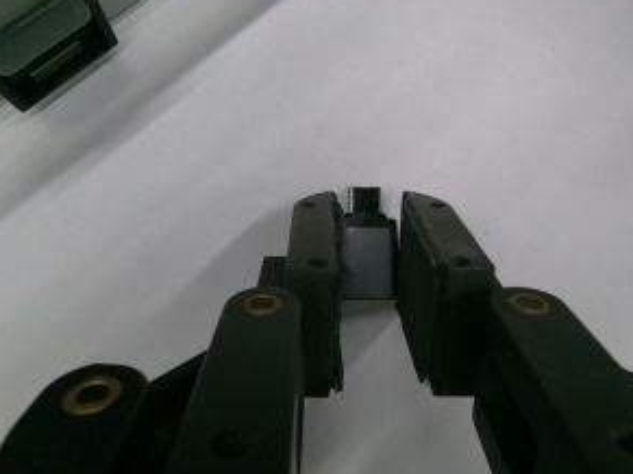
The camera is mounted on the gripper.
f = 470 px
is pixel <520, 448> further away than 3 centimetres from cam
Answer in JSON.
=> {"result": true}
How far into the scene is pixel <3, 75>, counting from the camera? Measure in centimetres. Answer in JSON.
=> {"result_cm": 8.9}
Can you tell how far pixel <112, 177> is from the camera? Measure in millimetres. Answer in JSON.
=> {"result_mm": 109}
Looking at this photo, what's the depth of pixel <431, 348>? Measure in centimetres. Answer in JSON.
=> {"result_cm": 7.8}
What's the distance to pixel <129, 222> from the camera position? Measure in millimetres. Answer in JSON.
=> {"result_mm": 108}
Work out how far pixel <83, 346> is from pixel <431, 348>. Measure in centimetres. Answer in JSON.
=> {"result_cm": 7.3}
